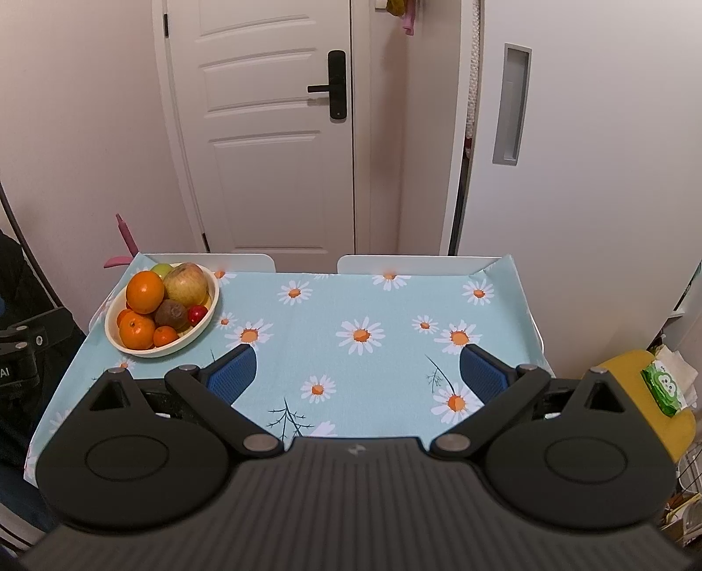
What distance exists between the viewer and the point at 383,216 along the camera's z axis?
1443 millimetres

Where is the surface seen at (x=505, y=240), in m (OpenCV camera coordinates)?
(0.280, -0.056, 0.565)

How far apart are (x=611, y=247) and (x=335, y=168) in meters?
1.056

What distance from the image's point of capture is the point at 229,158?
129.0 centimetres

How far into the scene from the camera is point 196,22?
3.001 feet

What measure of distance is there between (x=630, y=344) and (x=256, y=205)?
5.213 ft

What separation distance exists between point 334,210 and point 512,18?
1.150m

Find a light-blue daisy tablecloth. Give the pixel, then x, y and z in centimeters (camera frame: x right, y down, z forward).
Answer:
[373, 308], at (2.7, 5.5, 47.3)

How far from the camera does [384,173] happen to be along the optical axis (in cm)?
131.4

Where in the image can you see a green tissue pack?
(665, 387)

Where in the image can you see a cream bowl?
(209, 314)

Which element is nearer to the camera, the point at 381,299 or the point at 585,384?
the point at 585,384

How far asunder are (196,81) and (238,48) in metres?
0.228

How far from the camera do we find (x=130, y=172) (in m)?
0.992

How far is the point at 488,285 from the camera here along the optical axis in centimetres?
49.3

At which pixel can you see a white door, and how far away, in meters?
(272, 132), 1.221 meters

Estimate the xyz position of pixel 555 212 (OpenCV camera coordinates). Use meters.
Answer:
(0.373, -0.107, 0.522)

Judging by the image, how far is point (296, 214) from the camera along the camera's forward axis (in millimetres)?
1450

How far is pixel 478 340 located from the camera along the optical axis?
41.8 centimetres

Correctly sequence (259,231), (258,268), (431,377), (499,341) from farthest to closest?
(259,231)
(258,268)
(499,341)
(431,377)

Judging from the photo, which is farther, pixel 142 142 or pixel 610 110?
pixel 142 142
